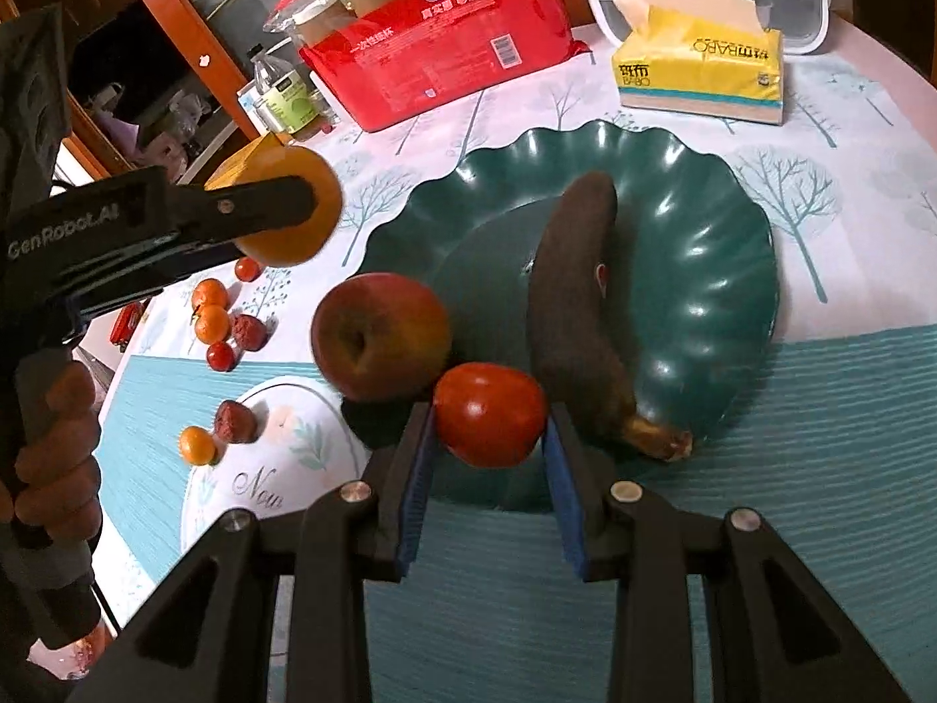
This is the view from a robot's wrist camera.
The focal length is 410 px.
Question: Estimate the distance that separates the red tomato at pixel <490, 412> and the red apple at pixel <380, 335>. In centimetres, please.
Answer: It comes to 8.0 centimetres.

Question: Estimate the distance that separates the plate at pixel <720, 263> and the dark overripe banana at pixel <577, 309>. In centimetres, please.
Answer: It comes to 7.6 centimetres.

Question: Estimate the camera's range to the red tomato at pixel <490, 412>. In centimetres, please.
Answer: Looks like 10.7 centimetres.

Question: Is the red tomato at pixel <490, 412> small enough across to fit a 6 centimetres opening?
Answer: yes

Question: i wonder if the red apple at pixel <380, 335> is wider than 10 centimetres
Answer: no

